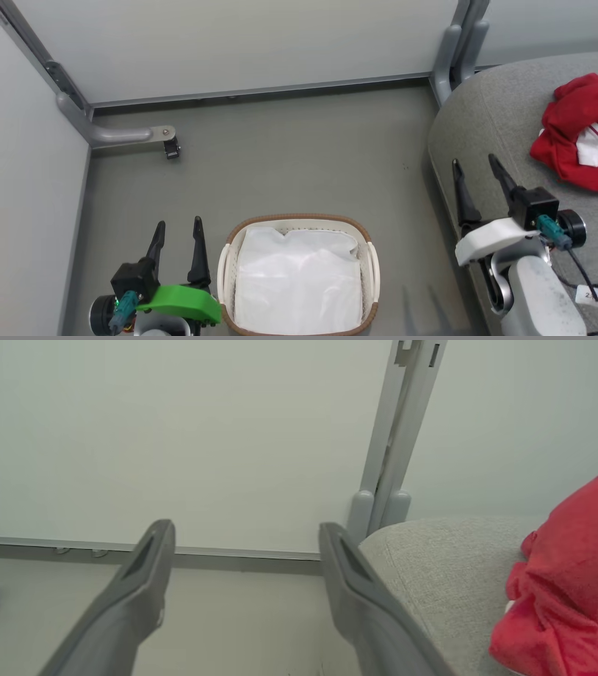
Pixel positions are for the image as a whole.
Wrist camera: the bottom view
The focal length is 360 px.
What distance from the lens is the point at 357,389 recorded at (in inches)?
24.46

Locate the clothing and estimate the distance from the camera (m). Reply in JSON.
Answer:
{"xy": [592, 584], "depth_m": 0.232}

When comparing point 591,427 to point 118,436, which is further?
point 591,427

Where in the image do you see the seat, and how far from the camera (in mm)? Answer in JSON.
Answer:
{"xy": [438, 584], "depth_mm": 361}

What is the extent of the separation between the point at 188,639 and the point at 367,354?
58.2 cm

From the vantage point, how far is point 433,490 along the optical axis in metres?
0.741

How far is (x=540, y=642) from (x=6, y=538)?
90.8 centimetres

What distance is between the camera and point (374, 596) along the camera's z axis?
0.283ft

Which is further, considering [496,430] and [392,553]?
[496,430]

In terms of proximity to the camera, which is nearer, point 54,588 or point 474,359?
point 474,359

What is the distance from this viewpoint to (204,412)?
1.987ft

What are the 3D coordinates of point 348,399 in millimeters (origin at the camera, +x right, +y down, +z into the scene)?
(81, -183, 627)

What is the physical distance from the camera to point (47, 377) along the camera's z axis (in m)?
0.539

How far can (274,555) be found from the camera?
0.785 m

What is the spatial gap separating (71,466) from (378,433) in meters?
0.575

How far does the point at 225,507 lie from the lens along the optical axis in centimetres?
70.9

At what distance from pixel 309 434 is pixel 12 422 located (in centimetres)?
54.1

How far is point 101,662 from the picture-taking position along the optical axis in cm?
6.3

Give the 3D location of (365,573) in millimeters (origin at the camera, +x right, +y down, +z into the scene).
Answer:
(16, 16, 94)
